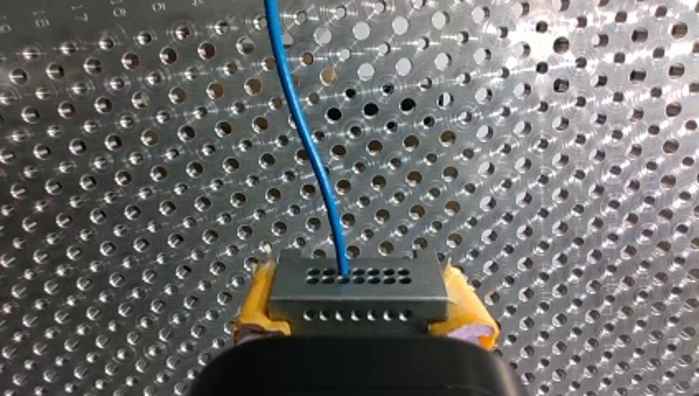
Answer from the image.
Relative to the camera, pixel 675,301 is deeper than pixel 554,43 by 4.5 centimetres.
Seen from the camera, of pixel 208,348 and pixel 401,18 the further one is pixel 208,348.
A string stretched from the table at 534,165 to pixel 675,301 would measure 12.6 centimetres.
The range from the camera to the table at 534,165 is 27.5 centimetres.
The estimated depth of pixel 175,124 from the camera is 26.7 centimetres.
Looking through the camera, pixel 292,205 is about 28.2 centimetres away.
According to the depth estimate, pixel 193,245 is 28.9 centimetres from the camera.
